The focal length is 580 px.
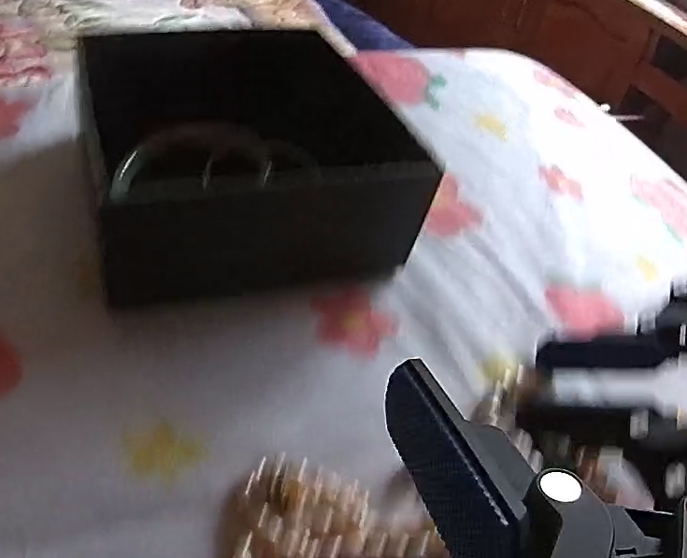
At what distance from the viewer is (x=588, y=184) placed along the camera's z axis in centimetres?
35.4

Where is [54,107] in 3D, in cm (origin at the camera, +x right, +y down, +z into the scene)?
(-15.6, -9.4, 27.6)

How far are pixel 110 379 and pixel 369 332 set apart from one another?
0.099 meters

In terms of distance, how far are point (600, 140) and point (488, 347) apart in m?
0.258

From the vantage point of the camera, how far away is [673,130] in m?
1.175

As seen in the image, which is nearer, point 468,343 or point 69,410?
point 69,410

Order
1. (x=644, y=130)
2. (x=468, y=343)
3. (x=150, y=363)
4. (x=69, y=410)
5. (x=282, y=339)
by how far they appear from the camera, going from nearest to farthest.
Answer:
(x=69, y=410) < (x=150, y=363) < (x=282, y=339) < (x=468, y=343) < (x=644, y=130)

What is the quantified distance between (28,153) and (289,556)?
0.222 metres

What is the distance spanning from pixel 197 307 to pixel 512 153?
9.32 inches

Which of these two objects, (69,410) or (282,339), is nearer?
(69,410)

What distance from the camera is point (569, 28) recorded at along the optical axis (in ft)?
4.277

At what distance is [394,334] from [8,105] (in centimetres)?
24.0

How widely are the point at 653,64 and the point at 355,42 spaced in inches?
28.80

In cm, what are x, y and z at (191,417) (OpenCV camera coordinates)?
(-4.8, 4.6, 18.1)

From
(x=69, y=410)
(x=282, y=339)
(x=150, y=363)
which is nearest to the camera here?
(x=69, y=410)

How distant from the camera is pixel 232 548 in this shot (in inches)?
6.09

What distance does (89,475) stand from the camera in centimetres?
15.7

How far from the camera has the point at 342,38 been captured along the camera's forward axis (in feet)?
3.600

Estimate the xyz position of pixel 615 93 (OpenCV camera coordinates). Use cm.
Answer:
(70.0, -41.7, 126.3)

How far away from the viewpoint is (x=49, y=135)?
0.261 m

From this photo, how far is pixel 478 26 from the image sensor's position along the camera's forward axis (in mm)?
1535

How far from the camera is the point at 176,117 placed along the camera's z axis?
27.4 cm

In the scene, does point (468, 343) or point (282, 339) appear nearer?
point (282, 339)
